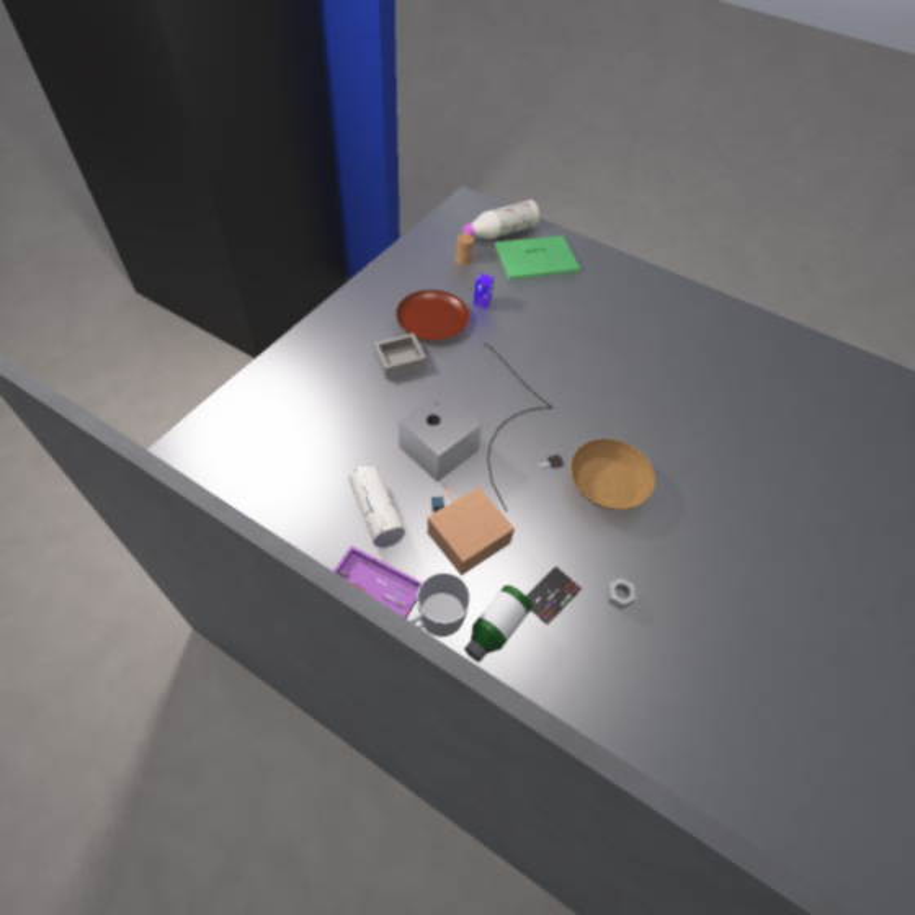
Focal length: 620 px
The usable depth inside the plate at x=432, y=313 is 12 mm.
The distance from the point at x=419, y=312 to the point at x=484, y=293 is 143 mm.
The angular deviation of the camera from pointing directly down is 36°.
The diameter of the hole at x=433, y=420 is 25 mm.
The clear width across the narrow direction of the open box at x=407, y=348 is 57 mm.
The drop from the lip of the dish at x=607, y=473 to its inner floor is 31 mm.
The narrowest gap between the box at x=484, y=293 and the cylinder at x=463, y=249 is 111 mm.
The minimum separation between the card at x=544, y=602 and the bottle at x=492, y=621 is 8 mm.
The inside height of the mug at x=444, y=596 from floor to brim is 65 mm.
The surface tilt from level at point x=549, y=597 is 0°.
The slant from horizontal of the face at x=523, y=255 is 1°.
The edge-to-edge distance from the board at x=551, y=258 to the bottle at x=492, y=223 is 13 mm.
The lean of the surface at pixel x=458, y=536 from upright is 89°.
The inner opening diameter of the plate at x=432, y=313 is 150 mm.
